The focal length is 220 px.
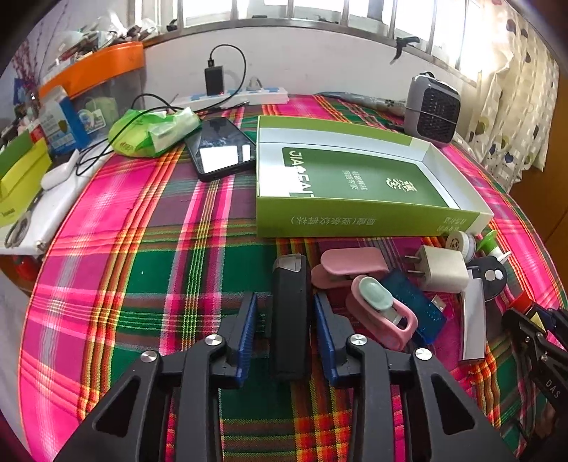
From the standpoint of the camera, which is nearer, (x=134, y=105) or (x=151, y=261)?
(x=151, y=261)

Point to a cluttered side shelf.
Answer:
(43, 210)

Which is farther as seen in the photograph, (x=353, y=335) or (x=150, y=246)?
(x=150, y=246)

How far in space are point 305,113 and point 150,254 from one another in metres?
0.348

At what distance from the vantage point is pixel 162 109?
0.790 ft

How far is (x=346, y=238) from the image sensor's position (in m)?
0.159

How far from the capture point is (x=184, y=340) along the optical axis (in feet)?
0.352

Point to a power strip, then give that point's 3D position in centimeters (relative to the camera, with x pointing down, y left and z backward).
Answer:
(269,97), at (-29.2, 2.7, -37.4)

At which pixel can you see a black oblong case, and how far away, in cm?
(289,313), 9.8 cm

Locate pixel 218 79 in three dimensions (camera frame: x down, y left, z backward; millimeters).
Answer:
(-330, 132, -339)

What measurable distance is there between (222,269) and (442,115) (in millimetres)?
420

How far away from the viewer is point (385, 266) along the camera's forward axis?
124 millimetres

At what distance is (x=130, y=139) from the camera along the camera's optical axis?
216 mm

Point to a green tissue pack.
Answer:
(153, 132)

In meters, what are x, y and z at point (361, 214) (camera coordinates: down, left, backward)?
(-0.018, -0.050, -0.133)

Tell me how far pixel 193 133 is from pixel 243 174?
130 mm

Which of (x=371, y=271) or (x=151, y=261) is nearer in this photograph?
(x=371, y=271)

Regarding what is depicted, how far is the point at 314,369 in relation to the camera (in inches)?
3.99

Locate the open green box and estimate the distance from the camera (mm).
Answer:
(355, 222), 139 mm

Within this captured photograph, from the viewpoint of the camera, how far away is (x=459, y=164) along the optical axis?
0.288 meters

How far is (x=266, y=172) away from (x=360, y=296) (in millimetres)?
136

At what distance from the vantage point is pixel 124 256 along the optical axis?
141 mm

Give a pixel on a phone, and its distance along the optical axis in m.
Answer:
(222, 149), 0.226 m
